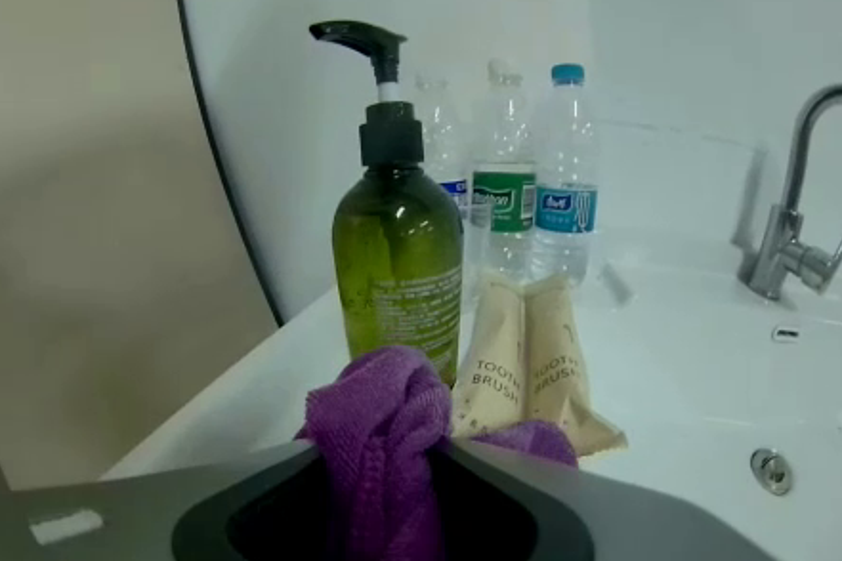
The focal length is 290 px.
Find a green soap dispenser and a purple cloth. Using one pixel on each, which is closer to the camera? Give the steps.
Green soap dispenser: pixel (398, 264), depth ≈ 11.0 cm
Purple cloth: pixel (380, 487), depth ≈ 7.6 cm
Comparison: 7.6 < 11.0
Answer: purple cloth
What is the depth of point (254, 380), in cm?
16.5
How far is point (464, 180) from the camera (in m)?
0.280
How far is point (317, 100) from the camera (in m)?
0.370
